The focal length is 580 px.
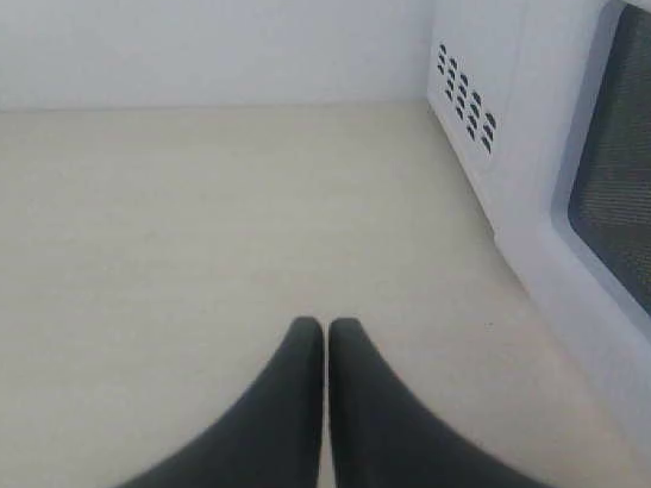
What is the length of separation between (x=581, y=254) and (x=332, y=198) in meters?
0.24

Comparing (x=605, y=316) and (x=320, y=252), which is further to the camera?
(x=320, y=252)

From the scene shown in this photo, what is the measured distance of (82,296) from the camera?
0.42m

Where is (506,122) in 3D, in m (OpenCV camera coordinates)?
(0.131, -0.088, 0.421)

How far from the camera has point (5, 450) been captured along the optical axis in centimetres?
32.2

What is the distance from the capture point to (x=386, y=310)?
16.00 inches

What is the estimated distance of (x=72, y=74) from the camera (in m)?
0.67

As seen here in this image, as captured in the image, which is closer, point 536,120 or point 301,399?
point 301,399

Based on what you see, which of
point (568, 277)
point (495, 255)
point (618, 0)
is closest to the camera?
point (618, 0)

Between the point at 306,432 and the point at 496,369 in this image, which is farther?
the point at 496,369

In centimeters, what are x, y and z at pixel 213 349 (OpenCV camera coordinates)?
(-7.2, 6.8, 37.9)

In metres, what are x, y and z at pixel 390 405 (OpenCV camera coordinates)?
(0.009, 0.022, 0.080)

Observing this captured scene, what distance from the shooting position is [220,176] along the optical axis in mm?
564

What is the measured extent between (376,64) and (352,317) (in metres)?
0.38

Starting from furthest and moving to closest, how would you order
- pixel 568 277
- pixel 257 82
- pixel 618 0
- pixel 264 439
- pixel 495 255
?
pixel 257 82, pixel 495 255, pixel 568 277, pixel 618 0, pixel 264 439

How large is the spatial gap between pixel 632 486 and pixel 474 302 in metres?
0.15

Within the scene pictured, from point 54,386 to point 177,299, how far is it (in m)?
0.10

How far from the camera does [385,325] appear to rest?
393 mm

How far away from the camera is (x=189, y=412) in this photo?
34.0cm

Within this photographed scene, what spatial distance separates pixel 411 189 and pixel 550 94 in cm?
20.4

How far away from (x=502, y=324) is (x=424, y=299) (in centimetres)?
5.5

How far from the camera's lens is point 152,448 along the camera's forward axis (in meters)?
0.32

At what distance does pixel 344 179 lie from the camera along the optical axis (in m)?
0.56
